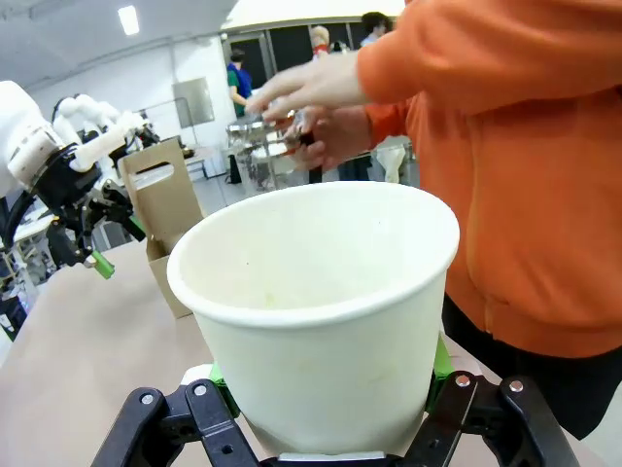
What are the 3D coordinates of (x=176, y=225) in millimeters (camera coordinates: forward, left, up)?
(512, 205, 25)

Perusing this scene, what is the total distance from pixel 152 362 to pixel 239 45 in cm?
655.7

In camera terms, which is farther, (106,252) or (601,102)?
(106,252)

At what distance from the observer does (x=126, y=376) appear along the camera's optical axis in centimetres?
35.9

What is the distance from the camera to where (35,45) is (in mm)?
2668

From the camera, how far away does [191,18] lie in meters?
4.296

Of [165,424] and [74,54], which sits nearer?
[165,424]

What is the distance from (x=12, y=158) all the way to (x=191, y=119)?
6033 millimetres

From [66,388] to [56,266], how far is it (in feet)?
6.220

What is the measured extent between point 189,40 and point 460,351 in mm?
6593

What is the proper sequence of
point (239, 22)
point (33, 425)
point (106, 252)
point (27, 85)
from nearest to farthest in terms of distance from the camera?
point (33, 425) < point (106, 252) < point (27, 85) < point (239, 22)

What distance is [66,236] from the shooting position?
364 mm

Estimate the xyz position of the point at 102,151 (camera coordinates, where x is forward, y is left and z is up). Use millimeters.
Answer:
(357, 246, 106)

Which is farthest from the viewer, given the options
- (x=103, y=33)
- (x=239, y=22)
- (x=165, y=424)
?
(x=239, y=22)

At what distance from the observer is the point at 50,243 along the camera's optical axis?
35.8 cm

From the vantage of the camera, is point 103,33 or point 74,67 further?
point 74,67

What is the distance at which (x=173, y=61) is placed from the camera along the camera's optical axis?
5.292 meters

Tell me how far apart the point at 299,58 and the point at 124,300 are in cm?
670.3

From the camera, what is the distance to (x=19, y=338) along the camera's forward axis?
1.523 ft

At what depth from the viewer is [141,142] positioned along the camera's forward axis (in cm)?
191.8

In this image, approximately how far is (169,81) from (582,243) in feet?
21.135

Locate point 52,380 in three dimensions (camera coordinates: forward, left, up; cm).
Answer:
(35.9, 34.8, -18.8)

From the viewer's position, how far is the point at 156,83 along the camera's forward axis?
5290 mm
